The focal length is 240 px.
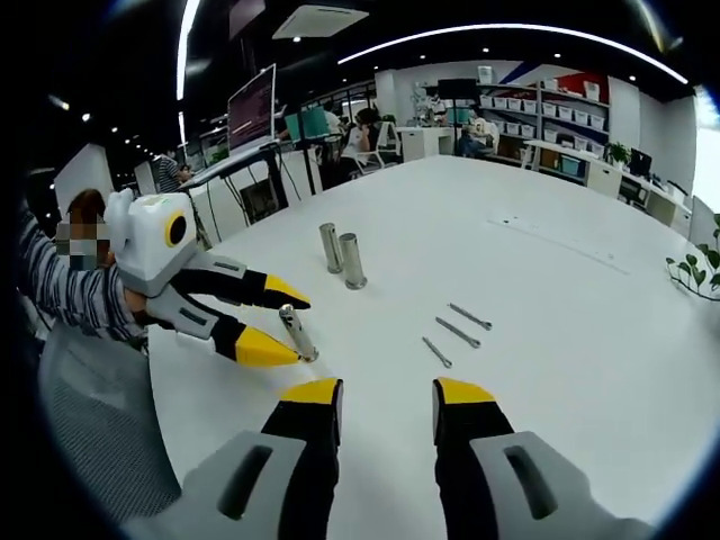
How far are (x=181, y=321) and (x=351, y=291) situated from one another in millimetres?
188

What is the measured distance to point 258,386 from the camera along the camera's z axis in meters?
0.18

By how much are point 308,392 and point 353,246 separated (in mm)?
183

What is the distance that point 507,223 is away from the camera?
0.38 metres

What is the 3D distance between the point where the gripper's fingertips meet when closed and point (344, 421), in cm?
6.3

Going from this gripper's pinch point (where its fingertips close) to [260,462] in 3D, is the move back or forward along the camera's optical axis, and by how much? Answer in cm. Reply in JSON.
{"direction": "back", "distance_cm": 7.9}

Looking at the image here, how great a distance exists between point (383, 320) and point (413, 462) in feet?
0.46

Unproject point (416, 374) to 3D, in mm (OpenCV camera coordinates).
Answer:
(35, 82, 183)

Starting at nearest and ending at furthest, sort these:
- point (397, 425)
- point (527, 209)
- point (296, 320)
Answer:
point (397, 425)
point (296, 320)
point (527, 209)

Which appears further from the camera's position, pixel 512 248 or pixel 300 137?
pixel 300 137

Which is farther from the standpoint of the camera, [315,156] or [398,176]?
[315,156]

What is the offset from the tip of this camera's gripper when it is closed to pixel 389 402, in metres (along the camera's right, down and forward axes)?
(0.008, 0.036, 0.040)

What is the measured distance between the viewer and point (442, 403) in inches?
3.31

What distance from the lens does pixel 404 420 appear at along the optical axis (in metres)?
0.15

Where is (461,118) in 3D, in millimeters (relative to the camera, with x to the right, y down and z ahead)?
(1394, -2494, 3015)

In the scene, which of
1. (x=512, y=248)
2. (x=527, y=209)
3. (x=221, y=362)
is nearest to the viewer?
(x=221, y=362)

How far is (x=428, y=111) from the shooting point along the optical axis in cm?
383.8

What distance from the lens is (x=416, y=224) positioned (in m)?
0.40

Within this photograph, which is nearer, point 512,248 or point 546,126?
point 512,248

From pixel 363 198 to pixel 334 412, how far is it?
20.47 inches

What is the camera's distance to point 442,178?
63.6cm

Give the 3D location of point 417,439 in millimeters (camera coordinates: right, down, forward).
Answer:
(31, 116, 138)

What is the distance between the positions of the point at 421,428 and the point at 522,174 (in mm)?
861

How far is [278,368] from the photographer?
0.20m

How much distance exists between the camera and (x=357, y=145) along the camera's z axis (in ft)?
7.60

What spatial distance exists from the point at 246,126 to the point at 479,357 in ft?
2.67

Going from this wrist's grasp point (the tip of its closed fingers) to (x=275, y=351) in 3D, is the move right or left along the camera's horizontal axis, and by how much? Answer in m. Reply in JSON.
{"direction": "left", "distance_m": 0.072}
